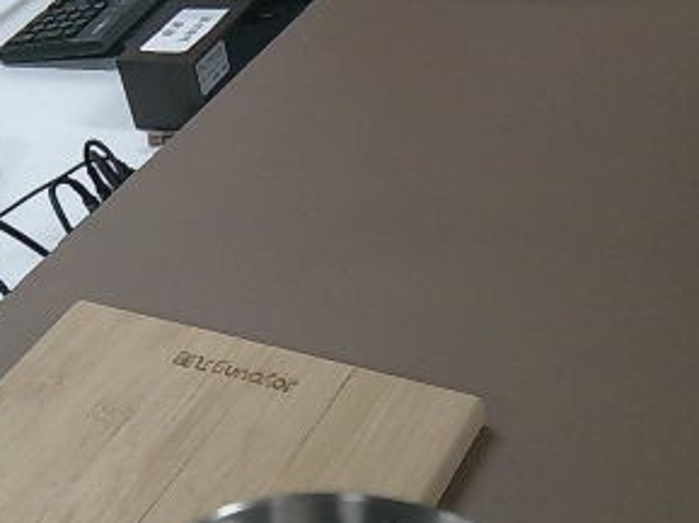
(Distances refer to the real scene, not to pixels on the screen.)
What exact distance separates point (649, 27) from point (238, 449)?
0.451m

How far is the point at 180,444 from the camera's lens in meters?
0.512

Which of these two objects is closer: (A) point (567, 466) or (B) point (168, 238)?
(A) point (567, 466)

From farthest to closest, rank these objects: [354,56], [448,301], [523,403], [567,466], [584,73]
[354,56]
[584,73]
[448,301]
[523,403]
[567,466]

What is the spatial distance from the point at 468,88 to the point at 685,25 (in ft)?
0.496

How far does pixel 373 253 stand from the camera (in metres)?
0.635

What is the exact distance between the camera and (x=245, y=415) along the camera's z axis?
52.1 centimetres

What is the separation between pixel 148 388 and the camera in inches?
21.51

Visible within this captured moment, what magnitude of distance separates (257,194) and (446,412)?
0.247 meters

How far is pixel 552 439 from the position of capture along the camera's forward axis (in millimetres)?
504

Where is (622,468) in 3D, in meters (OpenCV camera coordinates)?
(0.116, 0.088, 0.486)

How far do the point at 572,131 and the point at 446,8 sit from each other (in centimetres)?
20.9

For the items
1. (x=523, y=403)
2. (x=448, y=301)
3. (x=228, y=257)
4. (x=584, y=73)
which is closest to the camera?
(x=523, y=403)

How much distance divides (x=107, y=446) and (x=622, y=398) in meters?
0.238

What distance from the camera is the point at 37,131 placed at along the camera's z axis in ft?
3.401

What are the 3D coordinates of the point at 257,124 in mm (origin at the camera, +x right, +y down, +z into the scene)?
(-63, -93, 774)

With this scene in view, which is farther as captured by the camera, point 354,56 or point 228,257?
point 354,56

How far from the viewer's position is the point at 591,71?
75.8cm

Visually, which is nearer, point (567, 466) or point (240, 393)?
point (567, 466)

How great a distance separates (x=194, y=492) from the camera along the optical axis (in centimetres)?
48.5

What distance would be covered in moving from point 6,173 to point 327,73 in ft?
1.100

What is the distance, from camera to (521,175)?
2.213 ft

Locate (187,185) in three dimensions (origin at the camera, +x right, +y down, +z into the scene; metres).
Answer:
(-0.104, -0.049, 0.725)
